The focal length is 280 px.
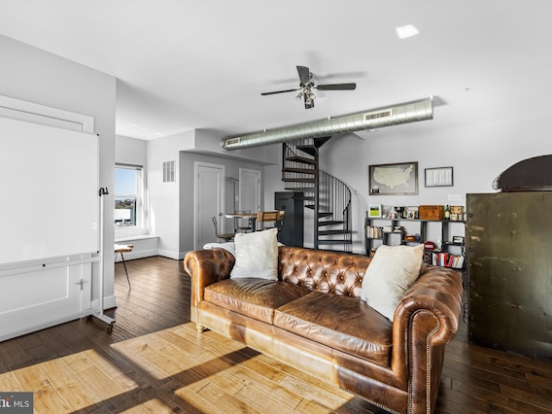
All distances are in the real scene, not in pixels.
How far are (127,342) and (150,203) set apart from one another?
4.78 metres

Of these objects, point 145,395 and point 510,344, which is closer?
point 145,395

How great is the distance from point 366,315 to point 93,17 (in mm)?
3171

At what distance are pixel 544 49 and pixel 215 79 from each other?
134 inches

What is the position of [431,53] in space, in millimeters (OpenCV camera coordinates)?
(1572, -1542, 2803)

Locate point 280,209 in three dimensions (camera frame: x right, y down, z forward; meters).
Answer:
(0.12, 0.06, 7.31)

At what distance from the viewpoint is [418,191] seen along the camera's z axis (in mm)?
5785

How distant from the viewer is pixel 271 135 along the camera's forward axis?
5.54 meters

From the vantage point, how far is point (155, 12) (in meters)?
2.24

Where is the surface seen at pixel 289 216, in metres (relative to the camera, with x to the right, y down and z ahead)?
(0.34, 0.23, 7.08)

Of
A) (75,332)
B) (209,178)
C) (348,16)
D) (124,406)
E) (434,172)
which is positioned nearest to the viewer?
(124,406)

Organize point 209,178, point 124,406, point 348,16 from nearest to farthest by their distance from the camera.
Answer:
point 124,406 < point 348,16 < point 209,178

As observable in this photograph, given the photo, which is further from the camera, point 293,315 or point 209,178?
point 209,178

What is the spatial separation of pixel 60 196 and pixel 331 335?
2867mm

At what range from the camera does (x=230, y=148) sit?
20.6ft

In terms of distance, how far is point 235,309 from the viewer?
2.42m

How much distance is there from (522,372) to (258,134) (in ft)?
16.6

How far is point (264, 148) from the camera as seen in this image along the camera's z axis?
7723 millimetres

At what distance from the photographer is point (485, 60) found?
9.47ft

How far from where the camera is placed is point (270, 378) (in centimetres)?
202

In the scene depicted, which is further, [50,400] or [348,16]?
[348,16]

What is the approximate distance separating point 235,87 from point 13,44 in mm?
2218

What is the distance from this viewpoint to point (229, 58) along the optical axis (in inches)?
116
